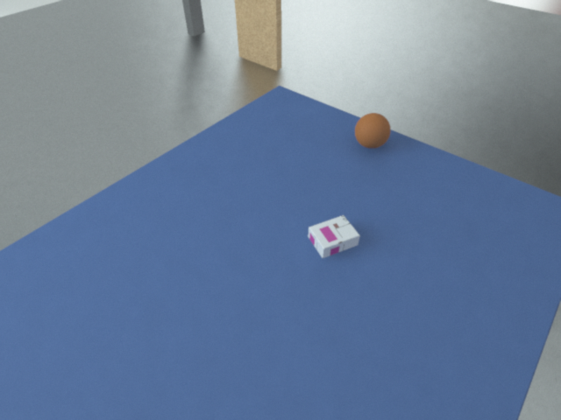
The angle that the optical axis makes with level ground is 45°.
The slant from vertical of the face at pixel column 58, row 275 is 90°.
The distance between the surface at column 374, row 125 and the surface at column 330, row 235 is 250mm.
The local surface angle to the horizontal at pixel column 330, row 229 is 0°.
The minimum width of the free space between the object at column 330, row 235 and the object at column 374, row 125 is 189mm.
